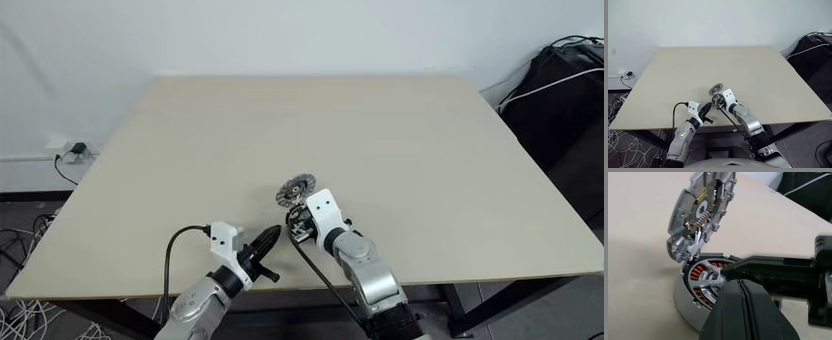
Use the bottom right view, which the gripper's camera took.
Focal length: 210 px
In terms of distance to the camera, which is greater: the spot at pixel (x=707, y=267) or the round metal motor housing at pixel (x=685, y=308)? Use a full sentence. From the camera's viewpoint, the farther of the spot at pixel (x=707, y=267) and the round metal motor housing at pixel (x=685, y=308) is the spot at pixel (x=707, y=267).
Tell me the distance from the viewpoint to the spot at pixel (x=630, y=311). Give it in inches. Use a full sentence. From where the picture was taken, the spot at pixel (x=630, y=311) is about 6.1 in away.
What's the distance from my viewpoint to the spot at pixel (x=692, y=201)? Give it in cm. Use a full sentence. The distance from the camera to the spot at pixel (x=692, y=201) is 13.9 cm.
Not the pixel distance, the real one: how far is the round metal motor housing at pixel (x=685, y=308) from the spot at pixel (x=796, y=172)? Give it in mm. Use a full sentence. Measured in 3D, the distance from the round metal motor housing at pixel (x=685, y=308) to the spot at pixel (x=796, y=172) is 1160 mm.
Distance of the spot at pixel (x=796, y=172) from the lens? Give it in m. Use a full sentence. The spot at pixel (x=796, y=172) has a depth from the camera of 1.117 m.
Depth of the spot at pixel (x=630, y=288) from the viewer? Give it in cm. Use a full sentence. The camera sees the spot at pixel (x=630, y=288) at a depth of 17.7 cm.
